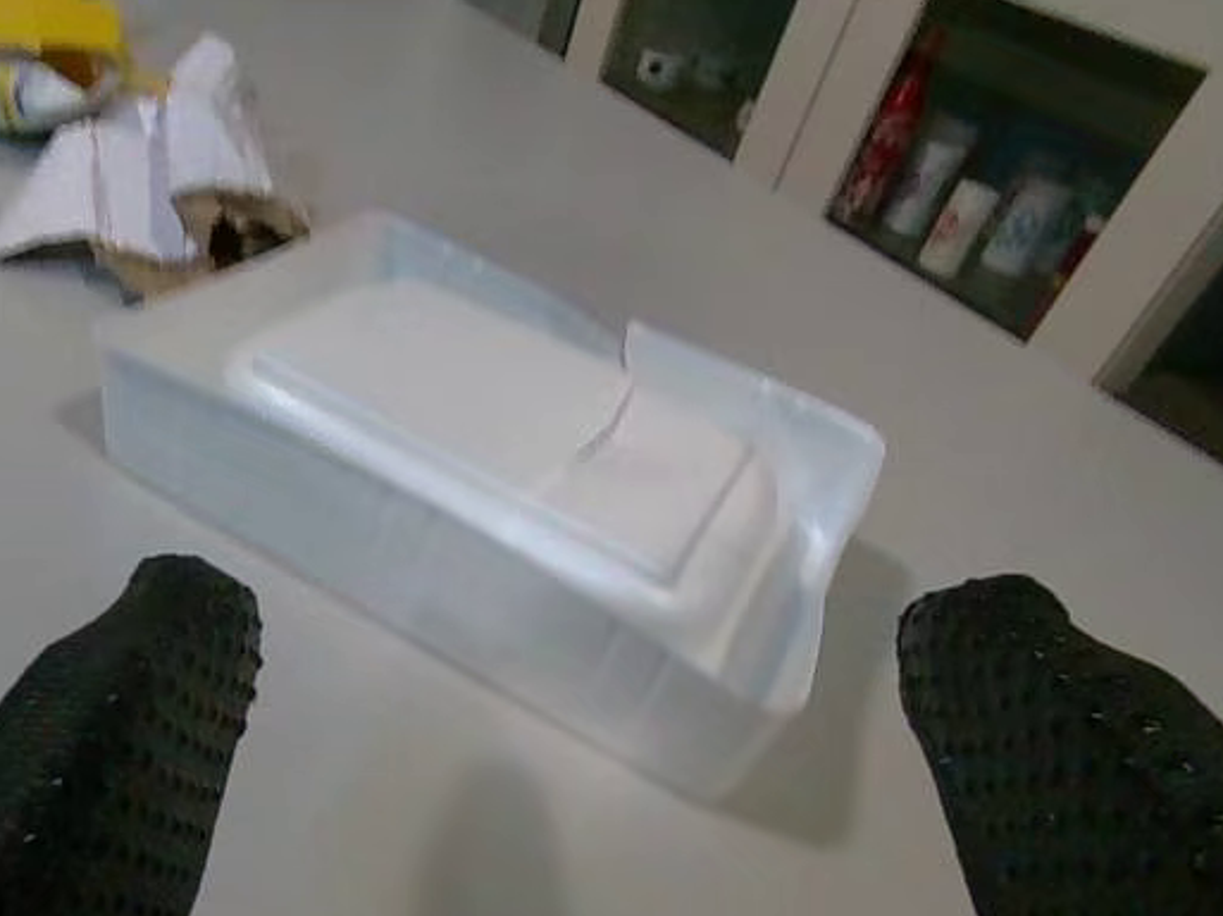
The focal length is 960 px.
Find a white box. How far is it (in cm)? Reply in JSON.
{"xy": [675, 664], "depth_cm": 16.7}
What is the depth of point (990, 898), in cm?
8.3
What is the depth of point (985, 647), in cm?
8.5
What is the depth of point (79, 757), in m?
0.063
